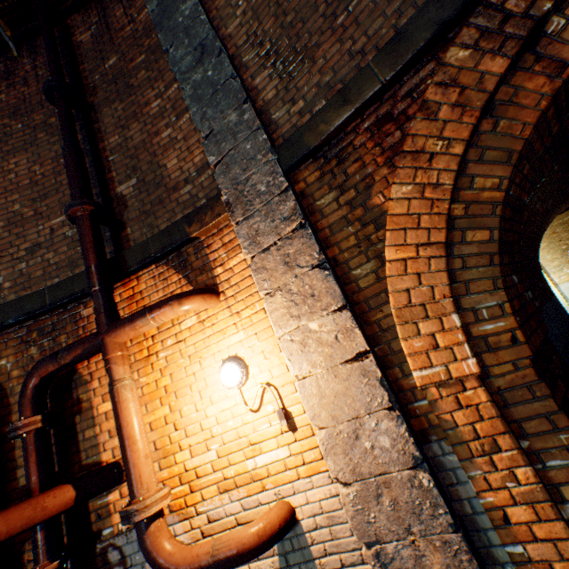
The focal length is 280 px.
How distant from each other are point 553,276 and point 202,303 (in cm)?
1635

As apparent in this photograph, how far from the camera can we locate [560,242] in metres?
12.3

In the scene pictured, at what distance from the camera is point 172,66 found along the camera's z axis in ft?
11.4

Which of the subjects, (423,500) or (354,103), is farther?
(354,103)

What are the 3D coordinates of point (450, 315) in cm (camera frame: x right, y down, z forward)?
(111, 20, 190)

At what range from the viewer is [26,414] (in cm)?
271

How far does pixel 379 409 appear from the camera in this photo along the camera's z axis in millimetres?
2012

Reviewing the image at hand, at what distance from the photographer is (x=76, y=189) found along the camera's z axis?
10.7ft

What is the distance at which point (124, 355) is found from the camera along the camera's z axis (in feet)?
8.94

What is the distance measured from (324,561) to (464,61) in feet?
12.3

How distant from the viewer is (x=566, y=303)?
12438 millimetres

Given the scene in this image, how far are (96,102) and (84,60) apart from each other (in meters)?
0.98

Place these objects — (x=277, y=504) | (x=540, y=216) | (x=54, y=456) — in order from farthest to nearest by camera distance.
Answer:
(x=540, y=216) > (x=54, y=456) > (x=277, y=504)

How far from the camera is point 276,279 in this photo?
8.18 ft

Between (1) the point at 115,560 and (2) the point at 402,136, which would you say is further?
(1) the point at 115,560

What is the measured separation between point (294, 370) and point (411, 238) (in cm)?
135

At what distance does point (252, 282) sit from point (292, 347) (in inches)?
31.9

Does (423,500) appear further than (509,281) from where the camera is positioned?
No

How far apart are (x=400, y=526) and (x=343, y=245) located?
2.03 meters

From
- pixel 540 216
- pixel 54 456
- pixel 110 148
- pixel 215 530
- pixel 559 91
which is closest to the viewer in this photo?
pixel 559 91

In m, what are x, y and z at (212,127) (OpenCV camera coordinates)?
(-0.78, -1.69, 3.06)

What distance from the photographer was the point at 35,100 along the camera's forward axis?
4.42m

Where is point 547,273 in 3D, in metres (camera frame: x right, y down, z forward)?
(11.93, -0.50, 12.92)
